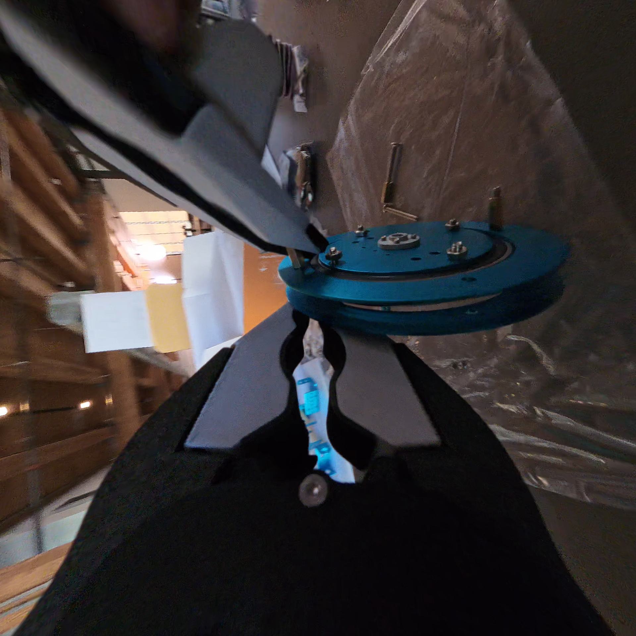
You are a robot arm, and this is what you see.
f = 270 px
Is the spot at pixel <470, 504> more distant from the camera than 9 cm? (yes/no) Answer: No.
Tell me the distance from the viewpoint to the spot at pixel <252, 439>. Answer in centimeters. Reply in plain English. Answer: The depth of the spot at pixel <252, 439> is 6.5 cm.
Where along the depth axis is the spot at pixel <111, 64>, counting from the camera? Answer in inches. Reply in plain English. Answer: From the viewpoint of this photo, the spot at pixel <111, 64> is 2.4 in away.
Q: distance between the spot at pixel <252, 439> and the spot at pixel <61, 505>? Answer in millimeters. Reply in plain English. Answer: distance from the spot at pixel <252, 439> to the spot at pixel <61, 505> is roughly 5240 mm
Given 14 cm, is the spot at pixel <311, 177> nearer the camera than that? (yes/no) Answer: No.
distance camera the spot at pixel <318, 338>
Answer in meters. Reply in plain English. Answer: Seen from the camera, the spot at pixel <318, 338> lies at a depth of 0.400 m.
